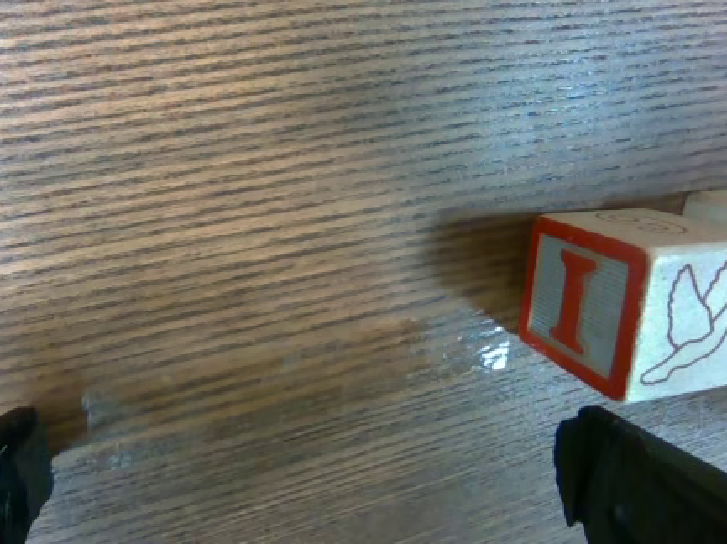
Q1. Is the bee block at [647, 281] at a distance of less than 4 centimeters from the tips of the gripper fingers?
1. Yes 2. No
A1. 2. No

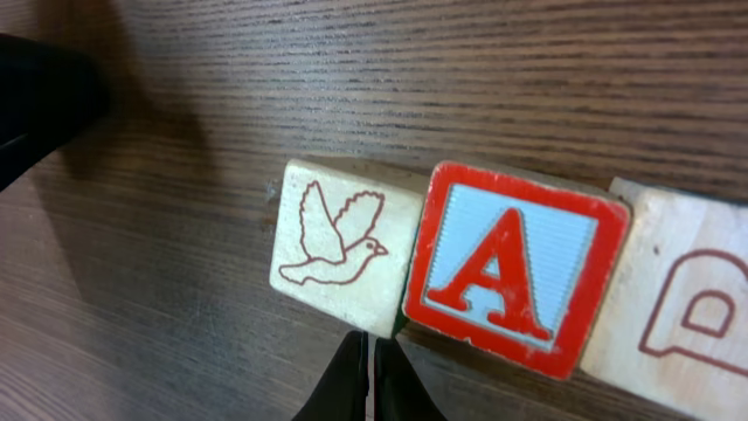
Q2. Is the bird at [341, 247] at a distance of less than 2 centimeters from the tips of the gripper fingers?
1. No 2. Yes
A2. 1. No

